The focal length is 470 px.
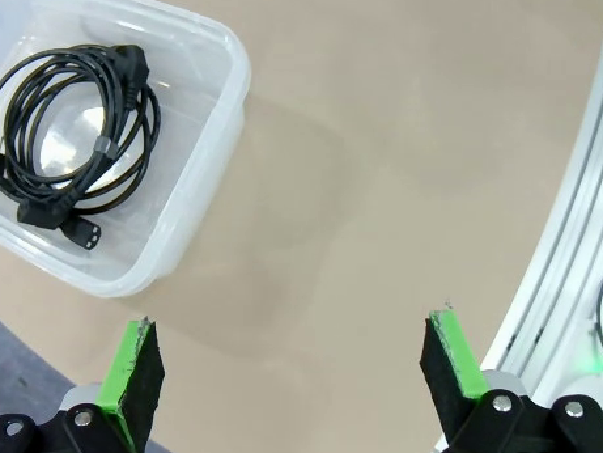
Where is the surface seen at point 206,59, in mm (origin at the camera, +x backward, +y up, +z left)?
(-356, 133, 76)

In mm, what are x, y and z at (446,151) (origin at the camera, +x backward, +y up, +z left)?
(-410, 67, -131)

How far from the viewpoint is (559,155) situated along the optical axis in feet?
1.326

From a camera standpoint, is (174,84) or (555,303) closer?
(174,84)

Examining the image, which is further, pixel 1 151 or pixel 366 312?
pixel 1 151

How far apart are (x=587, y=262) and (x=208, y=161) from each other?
1.605 feet

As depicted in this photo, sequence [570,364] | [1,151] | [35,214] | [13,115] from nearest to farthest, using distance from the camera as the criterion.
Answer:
[35,214], [13,115], [1,151], [570,364]

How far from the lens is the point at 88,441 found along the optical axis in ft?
0.278

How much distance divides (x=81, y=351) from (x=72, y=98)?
248 mm

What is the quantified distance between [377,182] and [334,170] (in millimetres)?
39

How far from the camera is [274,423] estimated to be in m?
0.380

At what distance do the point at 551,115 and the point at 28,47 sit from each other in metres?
0.554

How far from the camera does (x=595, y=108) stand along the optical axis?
560 mm

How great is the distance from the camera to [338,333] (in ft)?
1.280

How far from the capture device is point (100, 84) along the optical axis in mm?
369

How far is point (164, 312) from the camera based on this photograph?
400mm

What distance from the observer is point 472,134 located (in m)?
0.412

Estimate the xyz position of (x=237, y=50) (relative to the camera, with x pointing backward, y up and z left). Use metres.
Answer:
(-0.314, 0.123, 0.045)

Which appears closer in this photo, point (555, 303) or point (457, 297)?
point (457, 297)

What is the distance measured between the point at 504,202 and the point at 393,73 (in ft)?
0.516

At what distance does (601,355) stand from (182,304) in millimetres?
503

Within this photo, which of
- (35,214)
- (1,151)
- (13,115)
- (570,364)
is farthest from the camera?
(570,364)

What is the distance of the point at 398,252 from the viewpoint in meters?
0.399
